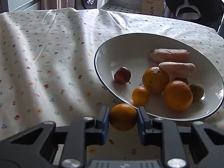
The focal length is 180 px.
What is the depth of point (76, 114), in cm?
21.2
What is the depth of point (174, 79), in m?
0.26
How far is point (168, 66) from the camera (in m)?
0.25
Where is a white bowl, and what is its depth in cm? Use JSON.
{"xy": [211, 76], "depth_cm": 27.9}
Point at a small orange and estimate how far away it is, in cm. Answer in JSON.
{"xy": [123, 116], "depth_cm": 13.2}
